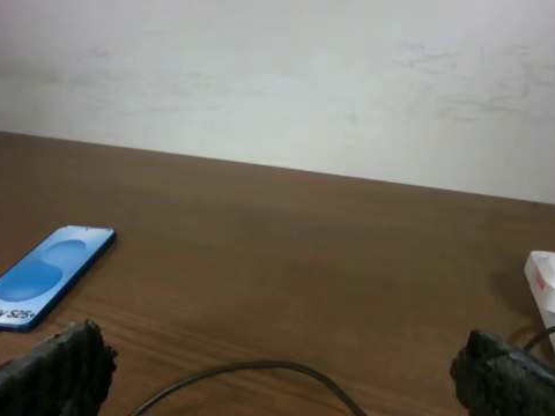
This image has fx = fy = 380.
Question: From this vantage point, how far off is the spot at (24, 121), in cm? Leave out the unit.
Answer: 79.5

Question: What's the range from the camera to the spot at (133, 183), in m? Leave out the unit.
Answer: 0.598

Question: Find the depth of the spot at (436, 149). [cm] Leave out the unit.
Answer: 56.6

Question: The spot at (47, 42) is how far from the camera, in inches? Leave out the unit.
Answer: 27.1

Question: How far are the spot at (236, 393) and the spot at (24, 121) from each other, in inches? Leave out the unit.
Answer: 31.0

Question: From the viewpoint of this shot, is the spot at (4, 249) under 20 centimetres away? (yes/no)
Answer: no

